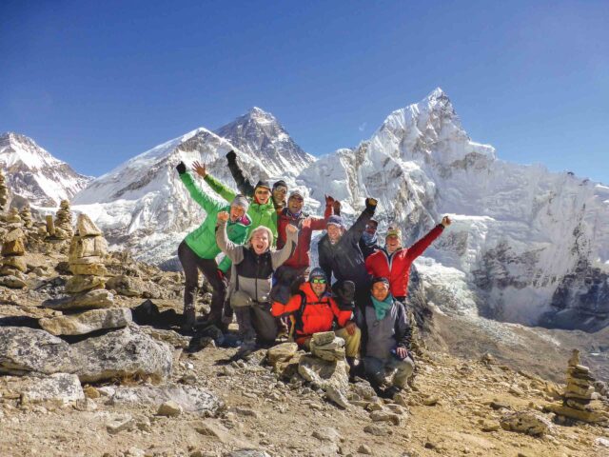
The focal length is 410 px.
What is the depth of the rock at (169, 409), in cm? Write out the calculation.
Opposite edges: (157, 410), (182, 410)
Real size ≈ 26.0 cm
Size in pixels = 182 − 157 = 25 px
Distance from the camera = focal length × real size / size in pixels = 410 × 26.0 / 25 = 426.4 cm
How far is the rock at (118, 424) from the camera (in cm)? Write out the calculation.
Opposite edges: (105, 427), (134, 419)
Real size ≈ 27.3 cm
Size in pixels = √((134 − 105)² + (427 − 419)²) = 30 px
Distance from the camera = focal length × real size / size in pixels = 410 × 27.3 / 30 = 373.1 cm
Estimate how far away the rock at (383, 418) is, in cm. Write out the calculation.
Opposite edges: (369, 414), (401, 420)
Real size ≈ 41.4 cm
Size in pixels = √((401 − 369)² + (420 − 414)²) = 33 px
Distance from the camera = focal length × real size / size in pixels = 410 × 41.4 / 33 = 514.4 cm
